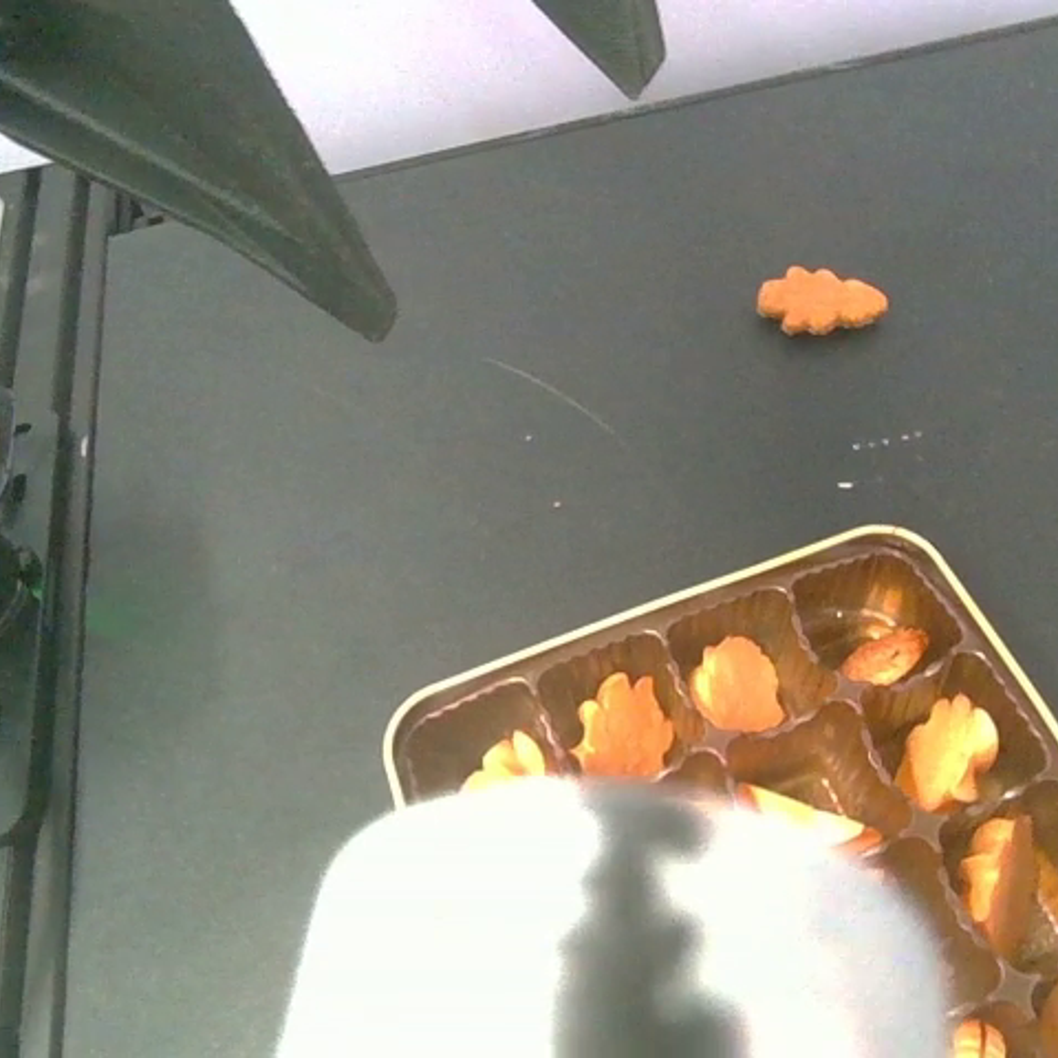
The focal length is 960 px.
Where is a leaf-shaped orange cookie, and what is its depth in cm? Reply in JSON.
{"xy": [629, 737], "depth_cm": 29.7}
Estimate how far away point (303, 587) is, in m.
0.378
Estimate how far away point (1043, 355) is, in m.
0.414
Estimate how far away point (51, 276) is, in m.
0.495
